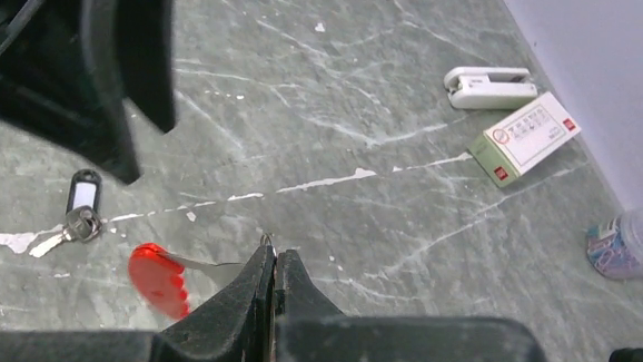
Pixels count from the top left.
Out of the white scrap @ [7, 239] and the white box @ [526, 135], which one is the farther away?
the white box

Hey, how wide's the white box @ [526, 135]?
roughly 5.4 cm

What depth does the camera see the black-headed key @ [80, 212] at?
roughly 33.1 cm

